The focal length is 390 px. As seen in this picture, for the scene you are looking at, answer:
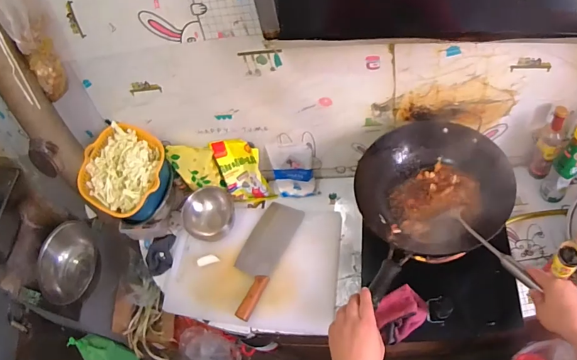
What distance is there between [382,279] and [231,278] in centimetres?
45.0

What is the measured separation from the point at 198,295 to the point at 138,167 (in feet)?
1.13

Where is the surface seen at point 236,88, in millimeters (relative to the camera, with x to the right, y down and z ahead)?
(-122, -196, 847)

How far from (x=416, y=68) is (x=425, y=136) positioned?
5.58 inches

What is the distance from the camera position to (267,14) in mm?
603

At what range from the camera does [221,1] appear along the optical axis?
0.66 m

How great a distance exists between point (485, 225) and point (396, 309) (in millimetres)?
231

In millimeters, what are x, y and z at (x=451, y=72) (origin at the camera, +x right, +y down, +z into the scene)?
(333, -221, 725)

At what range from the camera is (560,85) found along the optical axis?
690 mm

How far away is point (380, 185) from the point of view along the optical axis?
76.2 centimetres

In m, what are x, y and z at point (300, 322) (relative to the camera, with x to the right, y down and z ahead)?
(0.009, 0.312, 0.823)

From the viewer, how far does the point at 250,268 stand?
3.037 feet

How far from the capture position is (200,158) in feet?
3.24

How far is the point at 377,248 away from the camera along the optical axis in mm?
808

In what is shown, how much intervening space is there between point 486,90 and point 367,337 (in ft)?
1.90

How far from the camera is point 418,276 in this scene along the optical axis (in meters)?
1.17

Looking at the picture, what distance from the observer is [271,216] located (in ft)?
3.32
